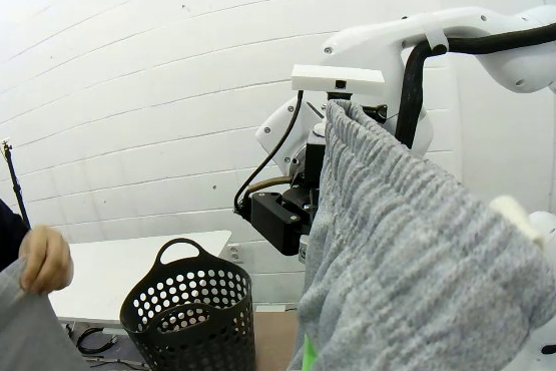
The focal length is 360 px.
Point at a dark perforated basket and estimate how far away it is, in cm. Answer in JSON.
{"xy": [198, 330], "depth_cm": 52.8}
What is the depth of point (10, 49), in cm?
166.3
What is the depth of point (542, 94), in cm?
130.8
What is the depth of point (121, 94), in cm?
171.7
